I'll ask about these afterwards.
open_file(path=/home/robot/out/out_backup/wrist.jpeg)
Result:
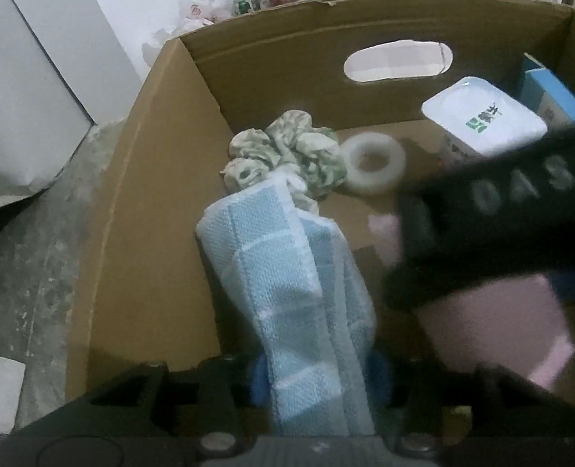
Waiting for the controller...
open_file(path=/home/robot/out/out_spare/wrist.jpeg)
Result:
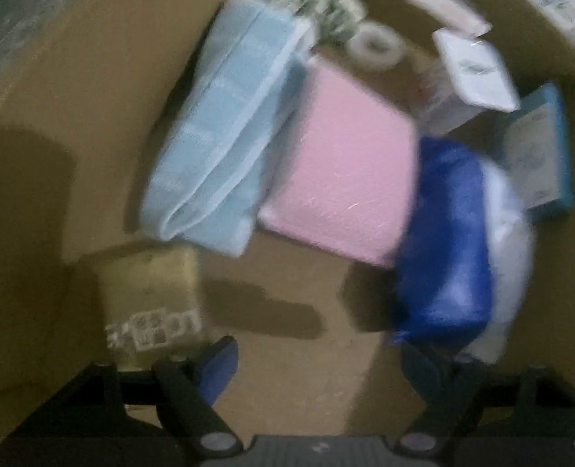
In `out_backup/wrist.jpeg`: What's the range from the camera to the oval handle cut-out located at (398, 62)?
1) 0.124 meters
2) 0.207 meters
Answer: 2
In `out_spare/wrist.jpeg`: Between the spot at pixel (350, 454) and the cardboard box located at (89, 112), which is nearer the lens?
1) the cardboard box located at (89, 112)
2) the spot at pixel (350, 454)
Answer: 2
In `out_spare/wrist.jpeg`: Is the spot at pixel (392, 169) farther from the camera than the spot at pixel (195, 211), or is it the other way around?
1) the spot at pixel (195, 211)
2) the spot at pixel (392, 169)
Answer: 2
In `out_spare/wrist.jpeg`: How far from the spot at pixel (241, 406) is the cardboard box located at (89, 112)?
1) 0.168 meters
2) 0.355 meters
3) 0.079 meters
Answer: 1
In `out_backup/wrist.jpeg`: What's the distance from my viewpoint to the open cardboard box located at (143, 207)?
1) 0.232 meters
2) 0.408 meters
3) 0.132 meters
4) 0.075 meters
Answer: 3
